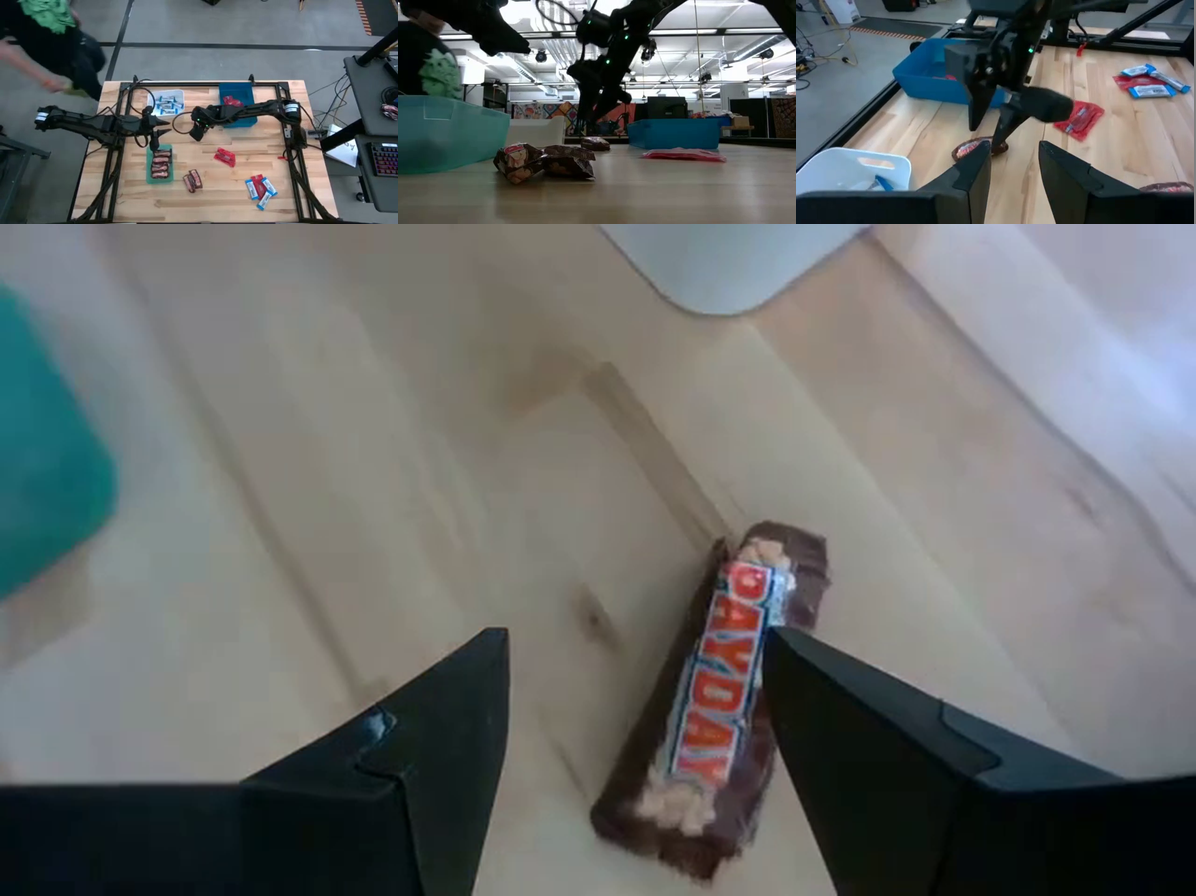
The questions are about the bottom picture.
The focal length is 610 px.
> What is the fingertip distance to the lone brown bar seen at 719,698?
From the fingertips, the distance to the lone brown bar seen at 719,698 comes to 4.3 cm.
